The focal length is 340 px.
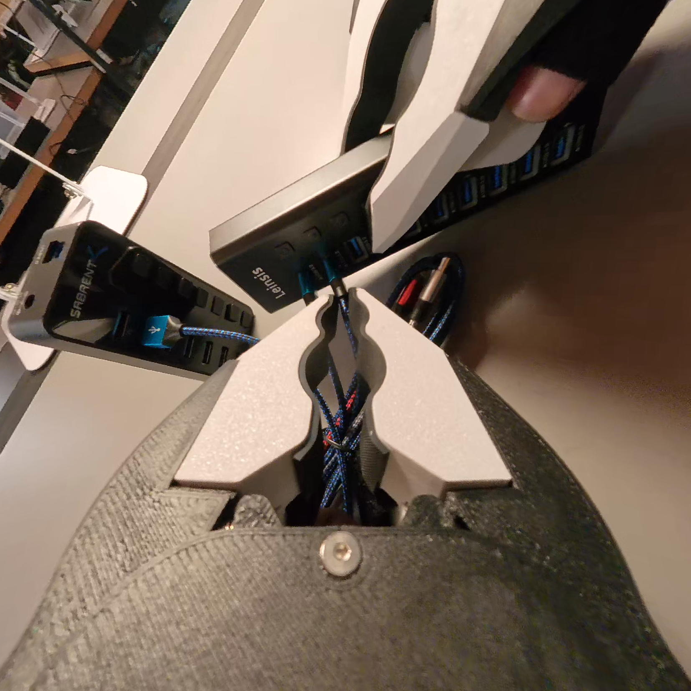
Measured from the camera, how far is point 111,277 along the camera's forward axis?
0.451ft

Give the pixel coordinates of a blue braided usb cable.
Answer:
(345, 310)

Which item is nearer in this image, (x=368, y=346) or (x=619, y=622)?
(x=619, y=622)

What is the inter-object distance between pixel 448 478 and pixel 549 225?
138 mm

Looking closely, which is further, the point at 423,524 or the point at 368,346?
the point at 368,346

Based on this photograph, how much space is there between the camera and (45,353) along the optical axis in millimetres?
326

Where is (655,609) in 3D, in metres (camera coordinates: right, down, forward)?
(0.095, 0.080, 0.109)

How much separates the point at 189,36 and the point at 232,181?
303mm

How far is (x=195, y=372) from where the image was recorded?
17.3cm

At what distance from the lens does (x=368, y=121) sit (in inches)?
5.23

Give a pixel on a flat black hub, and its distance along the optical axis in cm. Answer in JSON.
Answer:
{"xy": [286, 213], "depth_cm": 13.4}

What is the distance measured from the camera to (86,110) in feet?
3.98

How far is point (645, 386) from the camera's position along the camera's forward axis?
123mm

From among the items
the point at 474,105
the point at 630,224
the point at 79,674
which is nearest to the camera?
the point at 79,674

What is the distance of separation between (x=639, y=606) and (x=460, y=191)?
0.454 feet

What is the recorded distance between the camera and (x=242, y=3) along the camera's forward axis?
14.06 inches

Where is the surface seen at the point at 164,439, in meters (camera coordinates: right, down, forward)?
(-0.039, 0.020, 0.073)

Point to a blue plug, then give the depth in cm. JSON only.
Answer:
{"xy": [156, 329], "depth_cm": 14.6}

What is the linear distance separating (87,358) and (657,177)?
1.312ft

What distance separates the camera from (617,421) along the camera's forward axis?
0.12 meters
